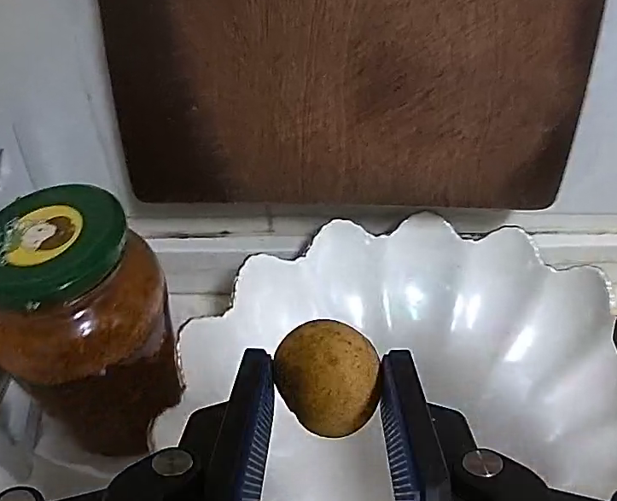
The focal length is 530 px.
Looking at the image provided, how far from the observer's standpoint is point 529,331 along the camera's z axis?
329 millimetres

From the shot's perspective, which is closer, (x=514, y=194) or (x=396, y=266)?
(x=514, y=194)

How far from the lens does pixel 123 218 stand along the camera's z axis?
236 millimetres

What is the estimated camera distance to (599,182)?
342 mm

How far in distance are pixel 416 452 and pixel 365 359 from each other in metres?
0.038

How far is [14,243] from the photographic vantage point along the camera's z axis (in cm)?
21.9

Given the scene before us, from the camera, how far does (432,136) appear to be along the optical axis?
0.935 feet

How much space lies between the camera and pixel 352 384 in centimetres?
11.1

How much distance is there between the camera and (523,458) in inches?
10.83

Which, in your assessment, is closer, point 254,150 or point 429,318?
point 254,150

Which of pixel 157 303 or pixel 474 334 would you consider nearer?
pixel 157 303

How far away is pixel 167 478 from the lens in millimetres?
72

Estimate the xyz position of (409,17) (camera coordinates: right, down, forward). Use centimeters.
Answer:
(5.0, -11.6, 24.2)

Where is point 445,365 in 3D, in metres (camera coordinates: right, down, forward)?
(0.089, 0.076, 0.332)

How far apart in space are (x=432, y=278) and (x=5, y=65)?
319mm

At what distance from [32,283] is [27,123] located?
6.56 inches

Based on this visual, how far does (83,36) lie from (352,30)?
0.526 feet
